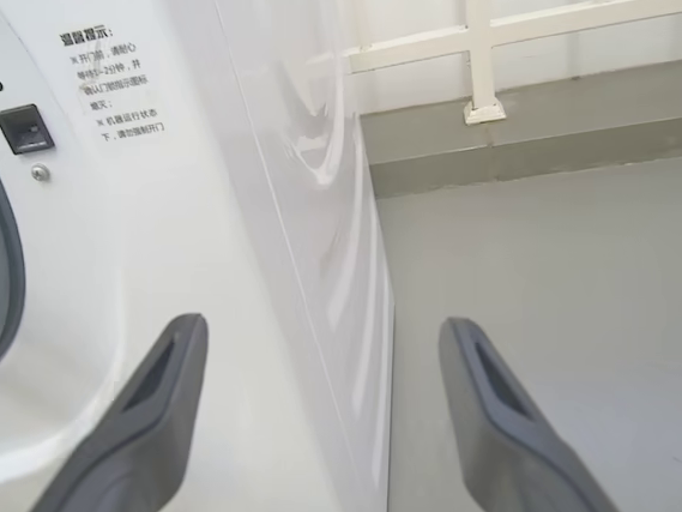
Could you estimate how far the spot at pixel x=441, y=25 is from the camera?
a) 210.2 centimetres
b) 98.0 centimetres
b
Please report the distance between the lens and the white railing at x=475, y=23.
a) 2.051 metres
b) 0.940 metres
b
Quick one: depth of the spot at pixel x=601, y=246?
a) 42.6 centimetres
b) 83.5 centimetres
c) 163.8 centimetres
b
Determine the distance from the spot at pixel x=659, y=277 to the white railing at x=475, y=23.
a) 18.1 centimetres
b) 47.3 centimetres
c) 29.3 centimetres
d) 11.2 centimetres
b
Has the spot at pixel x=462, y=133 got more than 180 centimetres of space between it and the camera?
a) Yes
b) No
b
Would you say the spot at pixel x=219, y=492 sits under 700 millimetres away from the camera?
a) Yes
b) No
a
